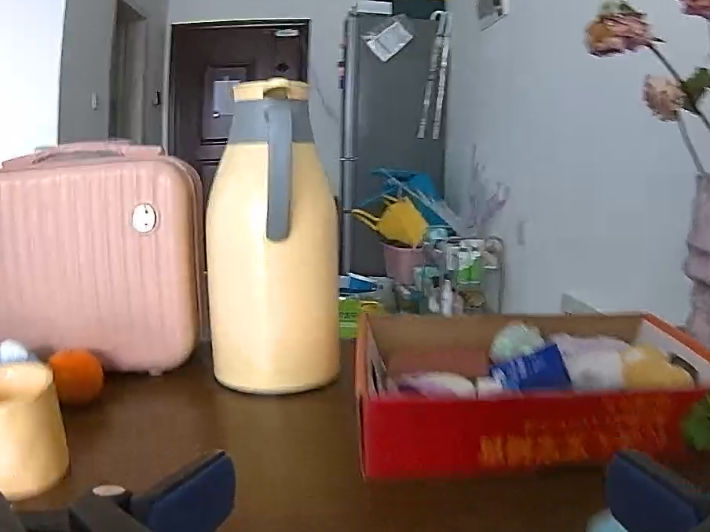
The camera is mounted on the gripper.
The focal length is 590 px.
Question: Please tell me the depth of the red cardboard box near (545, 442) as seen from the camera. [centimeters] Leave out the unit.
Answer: 43.0

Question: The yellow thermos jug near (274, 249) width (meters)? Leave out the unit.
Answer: 0.133

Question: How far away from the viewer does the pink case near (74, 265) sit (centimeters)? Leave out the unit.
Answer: 53.9

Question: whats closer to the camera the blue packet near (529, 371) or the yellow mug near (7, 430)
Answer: yellow mug

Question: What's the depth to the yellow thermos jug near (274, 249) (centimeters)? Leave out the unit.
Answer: 54.4

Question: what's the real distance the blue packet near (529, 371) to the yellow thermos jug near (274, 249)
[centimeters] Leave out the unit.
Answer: 26.6

